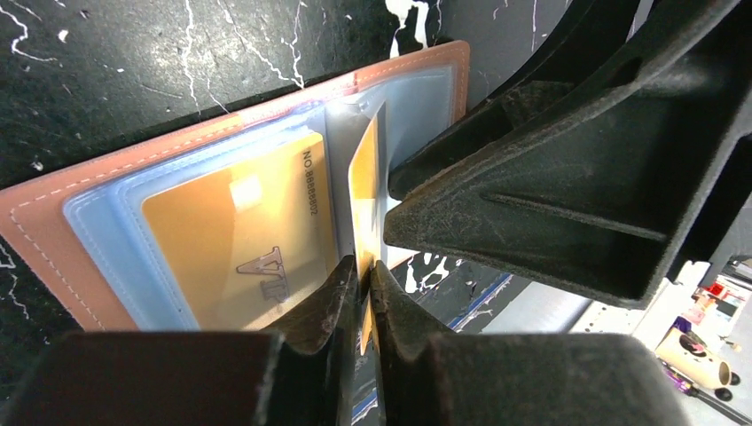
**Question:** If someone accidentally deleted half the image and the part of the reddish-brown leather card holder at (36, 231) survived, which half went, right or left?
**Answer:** right

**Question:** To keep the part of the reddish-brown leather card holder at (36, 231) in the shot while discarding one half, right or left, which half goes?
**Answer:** right

